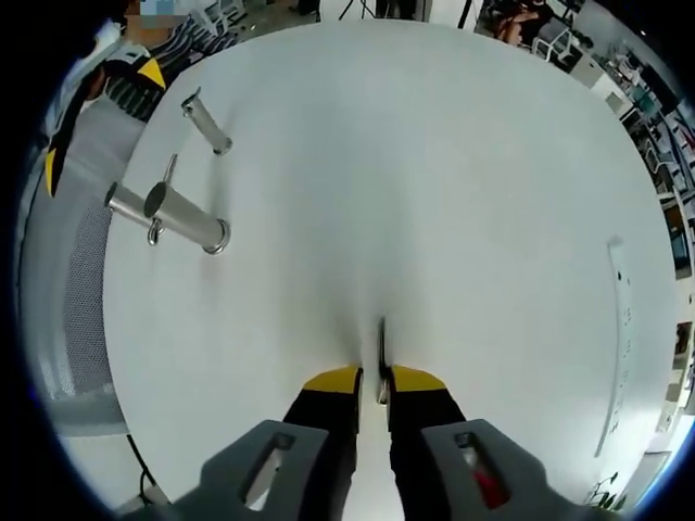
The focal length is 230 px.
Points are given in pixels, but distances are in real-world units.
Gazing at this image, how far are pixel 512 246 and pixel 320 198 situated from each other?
13.6 centimetres

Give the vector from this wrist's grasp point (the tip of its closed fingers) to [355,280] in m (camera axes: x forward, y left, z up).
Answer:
(0.007, 0.008, 0.053)

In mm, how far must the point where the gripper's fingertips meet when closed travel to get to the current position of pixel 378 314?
35

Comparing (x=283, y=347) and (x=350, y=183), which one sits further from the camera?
(x=350, y=183)

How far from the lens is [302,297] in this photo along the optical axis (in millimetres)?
130

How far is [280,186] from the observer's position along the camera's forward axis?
0.14 metres

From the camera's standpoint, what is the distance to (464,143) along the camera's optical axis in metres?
0.15

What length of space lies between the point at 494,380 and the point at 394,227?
0.399 feet

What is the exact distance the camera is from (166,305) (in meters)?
0.13

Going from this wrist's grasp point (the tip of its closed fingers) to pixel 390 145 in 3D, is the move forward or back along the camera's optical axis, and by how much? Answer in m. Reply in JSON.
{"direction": "forward", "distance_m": 0.026}

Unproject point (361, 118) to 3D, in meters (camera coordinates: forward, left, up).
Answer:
(0.157, 0.001, 0.118)

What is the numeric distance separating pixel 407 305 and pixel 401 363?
34 millimetres

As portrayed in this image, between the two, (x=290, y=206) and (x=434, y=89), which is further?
(x=434, y=89)

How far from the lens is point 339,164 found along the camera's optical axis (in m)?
0.15

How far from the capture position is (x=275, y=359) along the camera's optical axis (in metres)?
0.12

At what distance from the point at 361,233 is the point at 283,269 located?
2.03 inches

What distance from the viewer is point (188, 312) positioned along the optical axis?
0.416ft

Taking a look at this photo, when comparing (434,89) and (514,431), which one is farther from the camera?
(434,89)

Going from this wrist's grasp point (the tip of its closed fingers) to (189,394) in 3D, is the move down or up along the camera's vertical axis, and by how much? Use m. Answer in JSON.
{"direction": "down", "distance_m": 0.035}

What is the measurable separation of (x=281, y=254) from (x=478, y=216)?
5.19 inches

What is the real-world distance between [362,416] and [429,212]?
0.440ft

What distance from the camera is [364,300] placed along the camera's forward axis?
0.13 m

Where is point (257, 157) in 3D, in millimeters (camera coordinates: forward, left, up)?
(150, 80, 83)

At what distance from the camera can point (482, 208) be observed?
5.61 inches

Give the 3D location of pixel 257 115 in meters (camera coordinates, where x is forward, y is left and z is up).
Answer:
(0.160, 0.095, 0.137)
